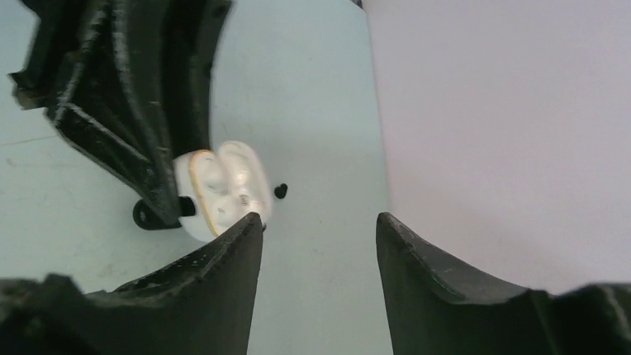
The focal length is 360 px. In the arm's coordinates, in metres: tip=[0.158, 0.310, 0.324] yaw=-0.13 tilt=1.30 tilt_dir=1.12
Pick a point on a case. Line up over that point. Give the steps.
Case: at (222, 187)
Going straight down, the gripper lands at: (79, 251)
Gap right in the image ~ -0.003 m
Gap up in the image ~ 0.023 m
Image right, in the arm's axes = (cos(yaw), sin(yaw)) = (cos(-0.13), sin(-0.13)) = (0.992, -0.130)
Image up, in the arm's axes = (-sin(yaw), cos(yaw)) = (0.130, 0.992)
Move = gap right * image right + gap up * image up = -0.003 * (0.992, -0.130) + 0.023 * (0.130, 0.992) = (0.000, 0.023) m
New position = tip + move = (0.158, 0.310) + (0.000, 0.023) = (0.158, 0.333) m
Length of the move = sqrt(0.000**2 + 0.023**2) = 0.023 m
Already lined up (within 0.02 m)? 0.023 >= 0.02, so no
